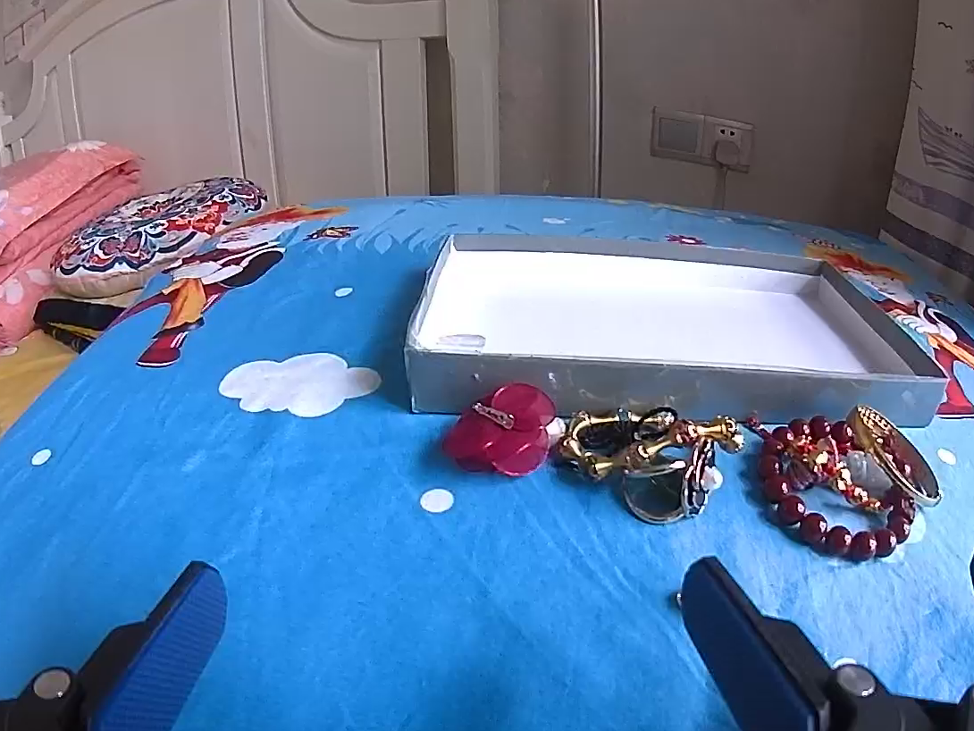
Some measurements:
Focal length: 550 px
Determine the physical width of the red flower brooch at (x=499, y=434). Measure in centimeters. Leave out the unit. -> 3.7
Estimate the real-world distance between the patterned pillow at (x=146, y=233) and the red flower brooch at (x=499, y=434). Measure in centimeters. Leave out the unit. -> 69.0
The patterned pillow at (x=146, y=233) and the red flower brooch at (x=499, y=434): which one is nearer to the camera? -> red flower brooch
